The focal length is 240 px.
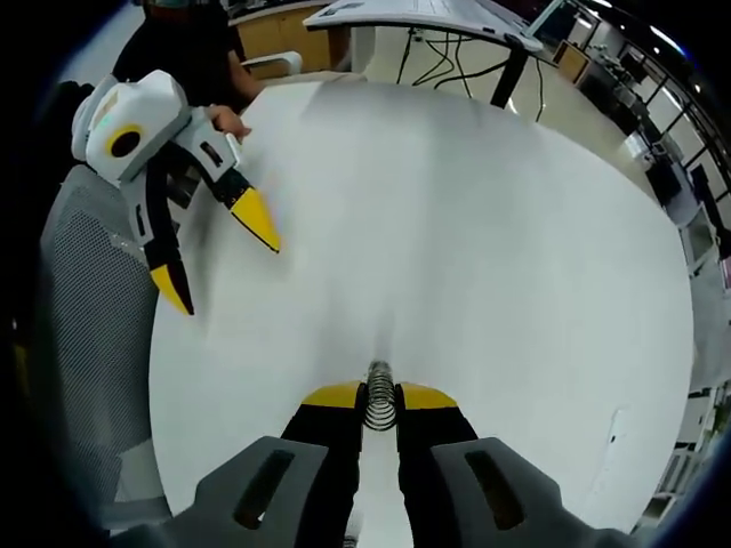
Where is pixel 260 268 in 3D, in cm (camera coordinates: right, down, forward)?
(-10.0, -0.9, 19.7)

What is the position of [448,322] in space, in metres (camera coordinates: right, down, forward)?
(0.060, 0.035, 0.189)

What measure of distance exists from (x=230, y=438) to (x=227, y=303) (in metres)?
0.13

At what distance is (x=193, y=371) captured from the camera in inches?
6.63

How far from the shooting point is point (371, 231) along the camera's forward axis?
0.21 meters

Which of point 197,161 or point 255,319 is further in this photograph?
point 255,319

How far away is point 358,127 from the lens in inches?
9.72

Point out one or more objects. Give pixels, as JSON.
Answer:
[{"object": "spring", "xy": [379, 409]}]

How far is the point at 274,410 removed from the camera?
165mm

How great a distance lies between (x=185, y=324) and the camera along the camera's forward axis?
180mm

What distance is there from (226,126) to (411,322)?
225 mm

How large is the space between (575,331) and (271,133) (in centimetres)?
42.3

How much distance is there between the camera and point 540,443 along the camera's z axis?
0.16 metres

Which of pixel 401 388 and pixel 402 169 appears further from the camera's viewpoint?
pixel 402 169

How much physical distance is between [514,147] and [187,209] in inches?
16.60

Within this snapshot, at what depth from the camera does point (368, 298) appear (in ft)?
0.63

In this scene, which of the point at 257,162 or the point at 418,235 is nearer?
the point at 418,235

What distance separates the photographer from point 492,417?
0.545 feet
